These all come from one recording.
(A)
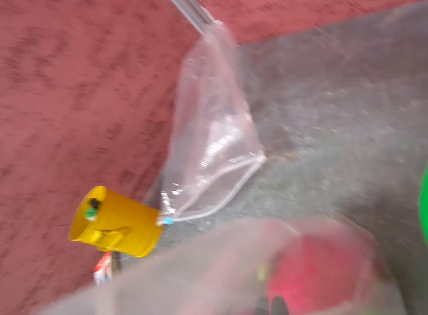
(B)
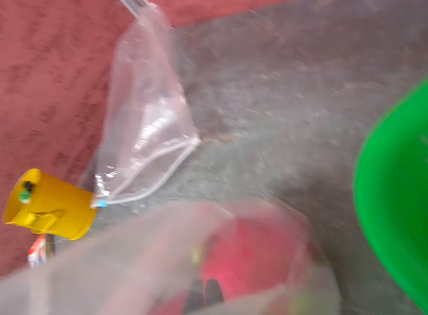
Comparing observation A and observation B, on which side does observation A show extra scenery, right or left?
left
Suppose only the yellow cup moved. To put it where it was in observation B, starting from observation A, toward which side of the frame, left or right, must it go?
left
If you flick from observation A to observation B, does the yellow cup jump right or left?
left
